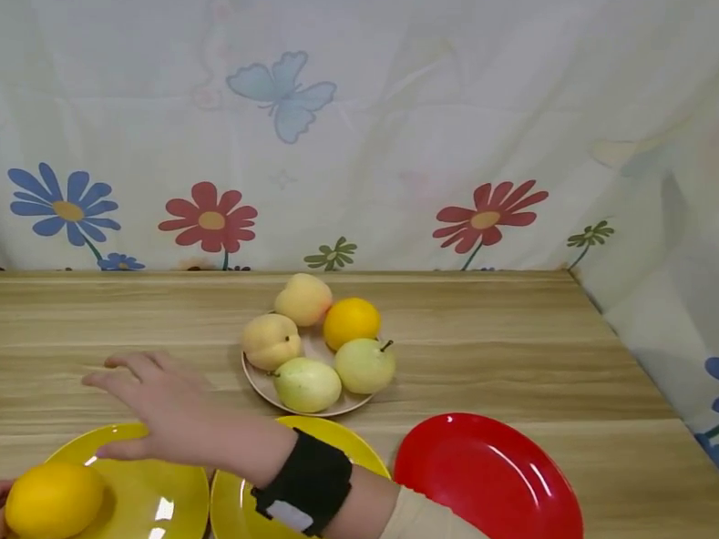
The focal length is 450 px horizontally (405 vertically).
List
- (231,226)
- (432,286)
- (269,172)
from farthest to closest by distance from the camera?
(432,286) → (231,226) → (269,172)

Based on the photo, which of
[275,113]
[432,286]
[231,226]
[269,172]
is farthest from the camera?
[432,286]

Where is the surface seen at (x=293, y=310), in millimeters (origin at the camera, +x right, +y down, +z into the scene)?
(-92, 63, 615)

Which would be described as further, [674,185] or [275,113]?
[674,185]

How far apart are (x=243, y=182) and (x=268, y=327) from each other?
227mm

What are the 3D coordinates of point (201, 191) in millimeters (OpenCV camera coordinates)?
(-225, -124, 609)

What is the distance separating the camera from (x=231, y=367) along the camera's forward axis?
0.602 meters

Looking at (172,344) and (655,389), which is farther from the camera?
(655,389)

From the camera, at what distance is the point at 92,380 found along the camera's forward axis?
1.205ft

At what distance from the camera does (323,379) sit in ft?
1.794

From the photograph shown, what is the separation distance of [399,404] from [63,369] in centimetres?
45.9

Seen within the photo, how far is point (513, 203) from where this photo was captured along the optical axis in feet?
2.326

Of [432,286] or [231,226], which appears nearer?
[231,226]

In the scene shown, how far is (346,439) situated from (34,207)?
0.555 metres

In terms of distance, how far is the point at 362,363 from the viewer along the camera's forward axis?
21.71 inches

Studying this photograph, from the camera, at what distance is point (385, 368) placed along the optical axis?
0.556m

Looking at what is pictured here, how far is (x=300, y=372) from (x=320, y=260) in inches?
10.53

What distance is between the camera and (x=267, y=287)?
737 millimetres

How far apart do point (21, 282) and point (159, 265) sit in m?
0.222

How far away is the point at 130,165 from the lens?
54.8 centimetres

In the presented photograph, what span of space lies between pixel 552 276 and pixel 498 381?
10.83 inches

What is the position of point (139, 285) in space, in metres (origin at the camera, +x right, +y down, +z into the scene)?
(-0.359, 0.029, 0.682)

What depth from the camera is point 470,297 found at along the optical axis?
776 millimetres
